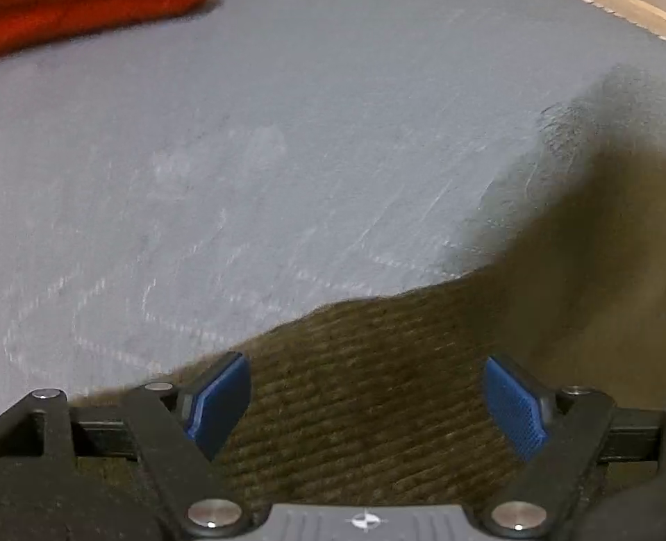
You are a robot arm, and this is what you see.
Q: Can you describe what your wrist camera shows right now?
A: I see a broad grey surface with faint pale wavy marks on it, and something red at the top left. A brown ribbed fabric lies across the lower part and right side of the view. My open gripper, with its two blue pads, is at the bottom edge.
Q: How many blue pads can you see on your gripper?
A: Two blue pads.
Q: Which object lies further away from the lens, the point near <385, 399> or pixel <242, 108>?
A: Pixel <242, 108>.
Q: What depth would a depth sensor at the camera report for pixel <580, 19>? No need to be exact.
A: 32 inches.
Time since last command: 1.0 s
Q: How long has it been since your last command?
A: 1.0 seconds.
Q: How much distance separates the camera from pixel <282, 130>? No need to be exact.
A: 19 inches.
